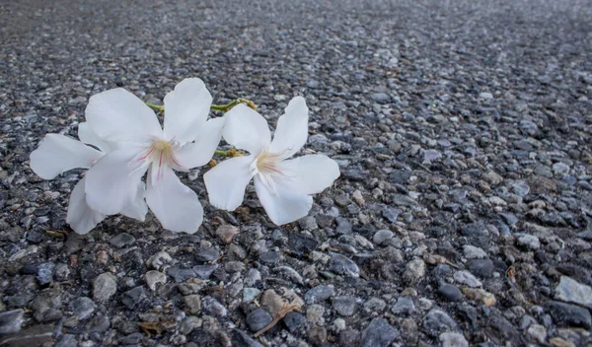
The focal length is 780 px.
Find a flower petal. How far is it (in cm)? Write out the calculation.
Position in the image: (121, 116)
Edge pixels: (87, 105), (162, 131)
Apparent size = √((162 - 87)² + (131 - 105)²) = 79 px
Actual size ≈ 2.4 cm
Depth = focal length · actual size / apparent size = 780 · 2.4 / 79 = 23.7 cm
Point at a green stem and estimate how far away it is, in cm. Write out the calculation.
Position in the image: (213, 106)
Edge pixels: (148, 106), (256, 104)
Apparent size = √((256 - 148)² + (106 - 104)²) = 108 px
Actual size ≈ 3.7 cm
Depth = focal length · actual size / apparent size = 780 · 3.7 / 108 = 26.7 cm
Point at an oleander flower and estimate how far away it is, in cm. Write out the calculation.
Position in the image: (152, 151)
Edge pixels: (116, 212), (184, 80)
Apparent size = √((184 - 116)² + (212 - 80)²) = 148 px
Actual size ≈ 4.5 cm
Depth = focal length · actual size / apparent size = 780 · 4.5 / 148 = 23.7 cm
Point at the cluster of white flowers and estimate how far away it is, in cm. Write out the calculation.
Position in the image: (182, 149)
Edge pixels: (31, 158), (335, 164)
Apparent size = √((335 - 31)² + (164 - 158)²) = 304 px
Actual size ≈ 9.4 cm
Depth = focal length · actual size / apparent size = 780 · 9.4 / 304 = 24.1 cm
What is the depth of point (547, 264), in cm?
26.5
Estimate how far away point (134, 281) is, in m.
0.244
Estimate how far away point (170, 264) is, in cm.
25.2
